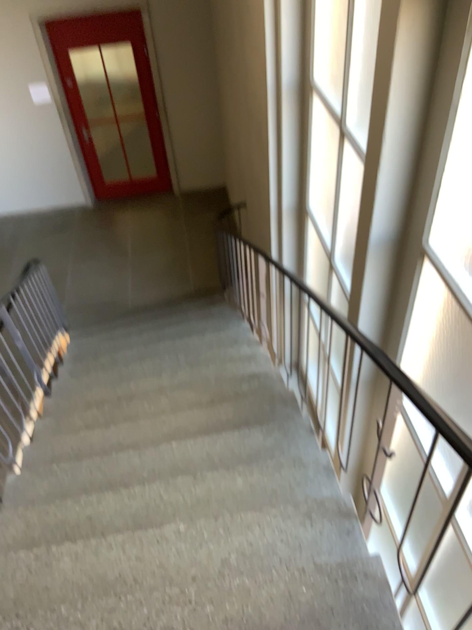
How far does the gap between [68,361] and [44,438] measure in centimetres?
138

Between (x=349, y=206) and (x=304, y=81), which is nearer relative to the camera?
(x=349, y=206)

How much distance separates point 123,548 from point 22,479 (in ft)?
2.93

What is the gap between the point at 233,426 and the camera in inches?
118

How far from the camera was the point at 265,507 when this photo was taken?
89.4 inches

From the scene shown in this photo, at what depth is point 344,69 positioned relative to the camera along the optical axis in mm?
3141

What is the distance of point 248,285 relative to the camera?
13.9 ft

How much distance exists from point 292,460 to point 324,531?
0.54 m

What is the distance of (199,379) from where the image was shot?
370cm

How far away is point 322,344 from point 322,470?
599 mm

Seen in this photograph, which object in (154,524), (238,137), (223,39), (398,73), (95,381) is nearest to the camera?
(398,73)

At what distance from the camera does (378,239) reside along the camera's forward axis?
214 cm

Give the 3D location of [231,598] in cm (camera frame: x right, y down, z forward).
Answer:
(-1, 97, 177)

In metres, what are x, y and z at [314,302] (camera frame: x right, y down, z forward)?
(0.36, -0.03, 2.37)

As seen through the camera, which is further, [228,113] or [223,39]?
[228,113]

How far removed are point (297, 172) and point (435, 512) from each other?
2.26 metres

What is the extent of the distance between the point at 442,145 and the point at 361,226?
1.74 ft

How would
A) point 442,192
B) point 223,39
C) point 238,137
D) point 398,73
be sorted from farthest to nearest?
1. point 238,137
2. point 223,39
3. point 442,192
4. point 398,73

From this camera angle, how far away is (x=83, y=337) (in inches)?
195

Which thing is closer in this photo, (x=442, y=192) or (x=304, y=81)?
(x=442, y=192)

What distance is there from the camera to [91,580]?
1.94 metres

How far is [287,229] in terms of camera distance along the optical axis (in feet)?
12.8

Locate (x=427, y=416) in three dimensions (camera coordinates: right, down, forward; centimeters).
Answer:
(52, 29, 143)
